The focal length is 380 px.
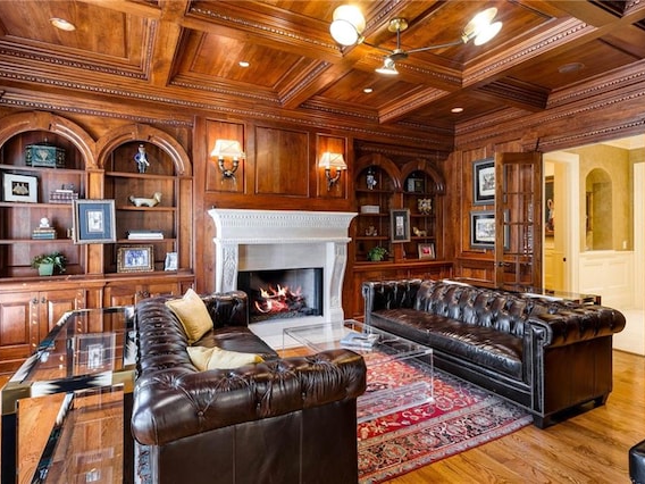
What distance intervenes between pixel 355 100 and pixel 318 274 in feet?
7.83

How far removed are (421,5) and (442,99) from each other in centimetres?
191

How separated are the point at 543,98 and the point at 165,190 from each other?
4838mm

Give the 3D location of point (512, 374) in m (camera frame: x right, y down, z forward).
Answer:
(1.38, 0.96, 2.74)

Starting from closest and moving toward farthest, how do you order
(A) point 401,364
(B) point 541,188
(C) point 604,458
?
(C) point 604,458 → (A) point 401,364 → (B) point 541,188

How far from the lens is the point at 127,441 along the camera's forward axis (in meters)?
1.75

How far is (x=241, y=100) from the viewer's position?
4.56m

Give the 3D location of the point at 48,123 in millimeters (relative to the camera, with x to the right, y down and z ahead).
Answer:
(-2814, -1217, 3856)

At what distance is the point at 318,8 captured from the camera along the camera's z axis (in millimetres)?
2869

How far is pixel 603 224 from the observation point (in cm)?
704

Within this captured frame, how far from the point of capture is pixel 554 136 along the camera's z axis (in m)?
4.77

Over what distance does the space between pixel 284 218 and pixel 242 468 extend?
3452mm

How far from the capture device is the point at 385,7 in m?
2.78

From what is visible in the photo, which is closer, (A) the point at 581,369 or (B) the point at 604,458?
(B) the point at 604,458

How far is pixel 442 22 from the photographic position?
305 centimetres

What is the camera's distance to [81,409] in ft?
9.17

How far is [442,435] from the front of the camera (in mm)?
2477

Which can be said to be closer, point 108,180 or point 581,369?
point 581,369

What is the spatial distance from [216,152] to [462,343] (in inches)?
131

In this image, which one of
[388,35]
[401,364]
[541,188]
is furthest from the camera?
[541,188]

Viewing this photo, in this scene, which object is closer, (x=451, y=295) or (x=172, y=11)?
(x=172, y=11)

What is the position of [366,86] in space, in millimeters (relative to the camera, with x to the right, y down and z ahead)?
(510, -1811, 4404)

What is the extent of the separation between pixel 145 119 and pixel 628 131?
5.36 meters
